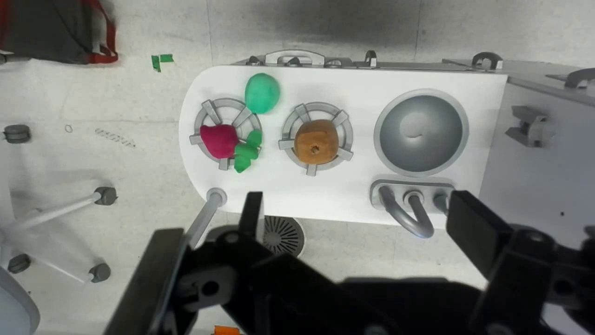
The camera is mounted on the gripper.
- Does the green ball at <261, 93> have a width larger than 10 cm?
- no
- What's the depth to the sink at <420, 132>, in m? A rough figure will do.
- The camera is 0.63 m from the sink at <420, 132>.
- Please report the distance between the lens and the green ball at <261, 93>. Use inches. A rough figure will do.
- 22 in from the camera.
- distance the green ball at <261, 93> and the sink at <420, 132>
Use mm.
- They're about 297 mm apart.
